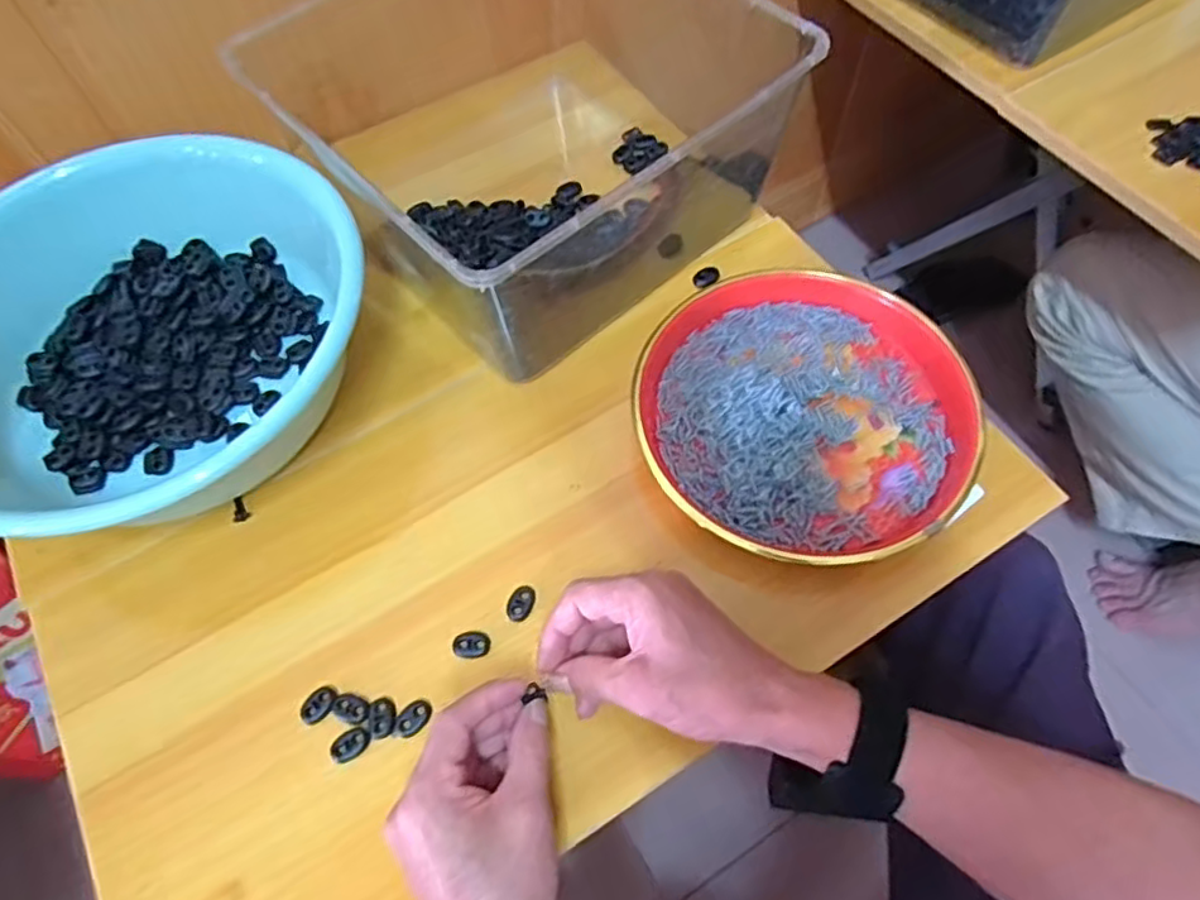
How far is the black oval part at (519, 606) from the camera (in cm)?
45.8
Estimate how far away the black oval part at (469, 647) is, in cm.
44.6
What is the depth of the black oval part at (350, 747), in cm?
42.2
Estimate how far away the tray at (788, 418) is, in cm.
49.7
